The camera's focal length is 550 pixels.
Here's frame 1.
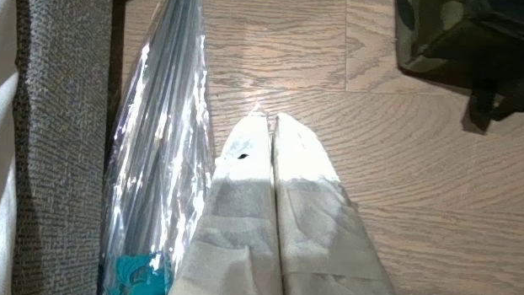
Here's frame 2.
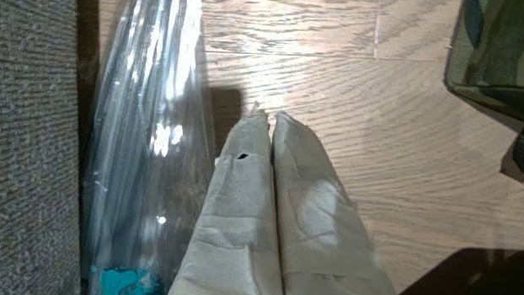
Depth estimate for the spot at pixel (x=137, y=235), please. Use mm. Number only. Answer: 467
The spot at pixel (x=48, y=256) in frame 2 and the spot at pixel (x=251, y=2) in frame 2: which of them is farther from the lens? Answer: spot at pixel (x=251, y=2) in frame 2
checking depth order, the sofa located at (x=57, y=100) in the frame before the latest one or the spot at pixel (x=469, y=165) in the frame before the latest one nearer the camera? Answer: sofa located at (x=57, y=100) in the frame before the latest one
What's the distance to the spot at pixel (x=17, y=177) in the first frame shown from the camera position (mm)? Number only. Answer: 306
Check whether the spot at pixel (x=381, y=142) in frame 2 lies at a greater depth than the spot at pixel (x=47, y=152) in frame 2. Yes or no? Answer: Yes
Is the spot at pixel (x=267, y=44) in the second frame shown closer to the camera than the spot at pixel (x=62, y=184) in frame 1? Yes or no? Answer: No
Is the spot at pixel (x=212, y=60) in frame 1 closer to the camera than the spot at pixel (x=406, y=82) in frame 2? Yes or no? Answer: No
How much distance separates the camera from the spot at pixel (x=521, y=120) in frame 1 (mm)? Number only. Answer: 662
